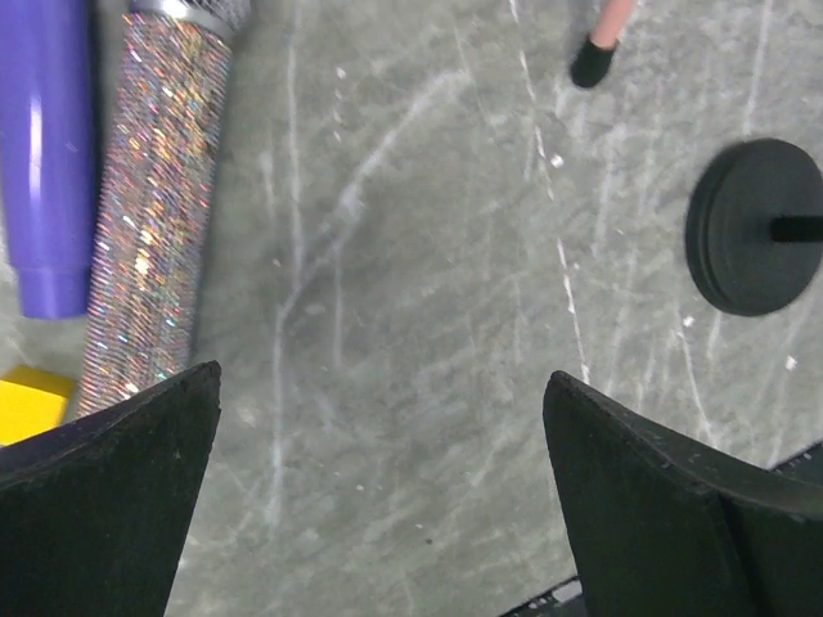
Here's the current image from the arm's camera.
Question: Project the fingertip-to-black round-based stand near (763, 225) vector onto the approach axis: how long is it? Use a full sentence.
Answer: Looking down the gripper's axis, the fingertips are behind the black round-based stand near (763, 225) by 7.3 inches.

Question: Is the fingertip distance to the glittery silver microphone near (179, 31) shorter than 2.5 inches?
Answer: no

Question: Quick one: is the purple microphone near (35, 28) leftward of the tool tip?
Answer: yes

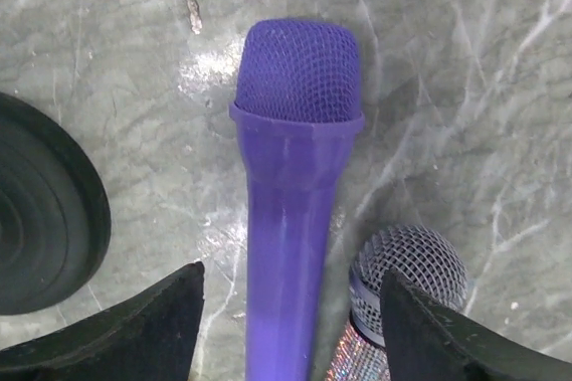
Question: Project the fingertip-to-purple microphone near (297, 115) vector onto the approach axis: how long is it? Use a full sentence.
Answer: Looking down the gripper's axis, the fingertips are behind the purple microphone near (297, 115) by 1.4 inches.

Question: Is the fingertip distance to the glittery silver microphone near (409, 249) shorter than 1 inch?
Answer: no

